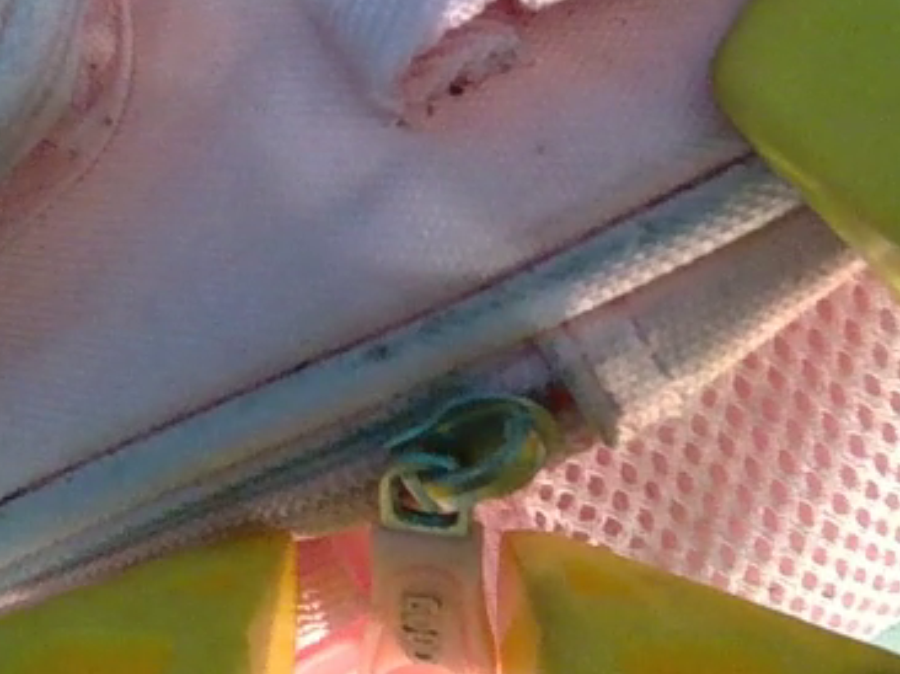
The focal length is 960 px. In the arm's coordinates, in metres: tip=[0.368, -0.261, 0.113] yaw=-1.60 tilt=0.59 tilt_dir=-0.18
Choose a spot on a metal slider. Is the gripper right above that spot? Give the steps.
Metal slider: pixel (473, 448)
Where the gripper would land: (391, 581)
Gap right in the picture ≈ 0.006 m
Gap up in the picture ≈ 0.014 m
Picture right, in the arm's axes = (cos(yaw), sin(yaw)) = (cos(-1.60), sin(-1.60)) = (-0.029, -1.000)
Picture up, in the arm's axes = (-sin(yaw), cos(yaw)) = (1.000, -0.029)
Move = gap right · picture right + gap up · picture up = 0.006 · (-0.029, -1.000) + 0.014 · (1.000, -0.029) = (0.014, -0.006) m
Goal = tip + move = (0.368, -0.261) + (0.014, -0.006) = (0.382, -0.267) m
Length of the move = √(0.014² + (-0.006)²) = 0.015 m
Lined up (within 0.02 m)? 0.015 < 0.02, so yes
